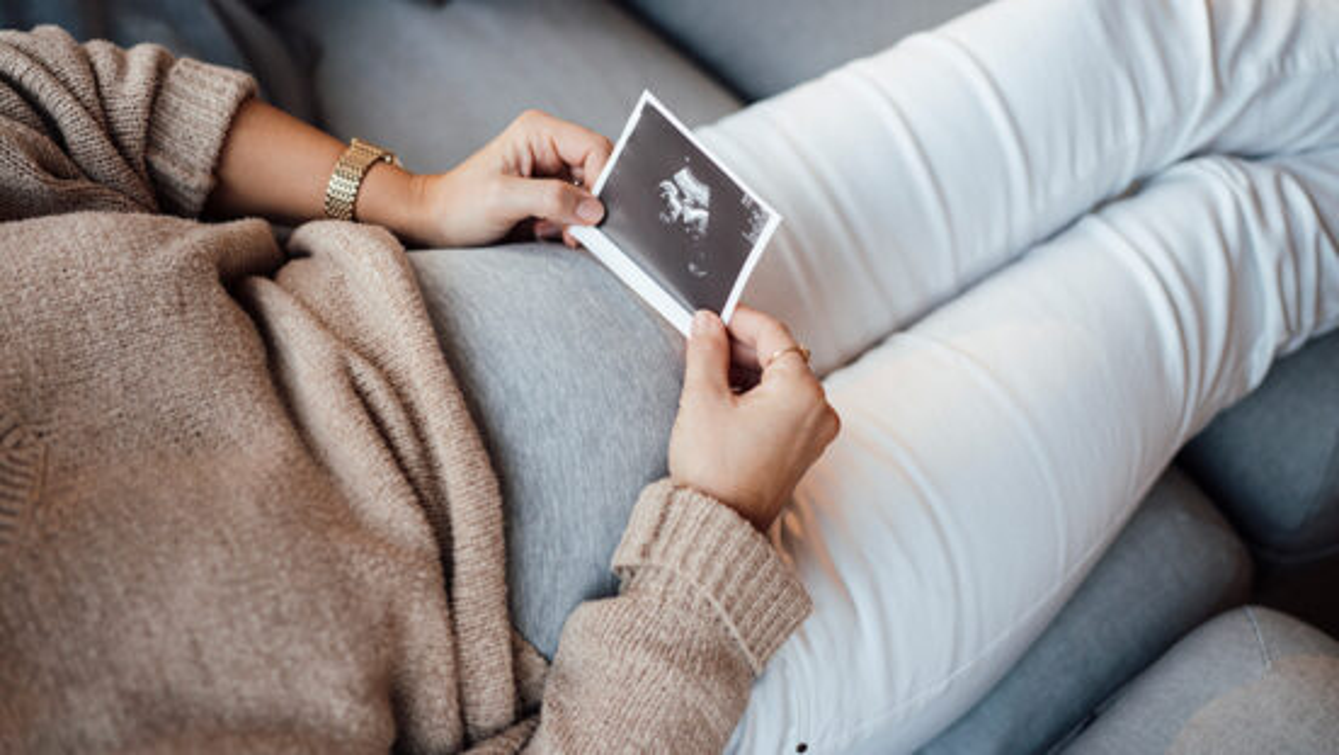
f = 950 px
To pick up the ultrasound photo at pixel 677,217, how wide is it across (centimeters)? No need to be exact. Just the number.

10

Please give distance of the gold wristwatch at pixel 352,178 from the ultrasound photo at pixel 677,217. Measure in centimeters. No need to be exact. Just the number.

16

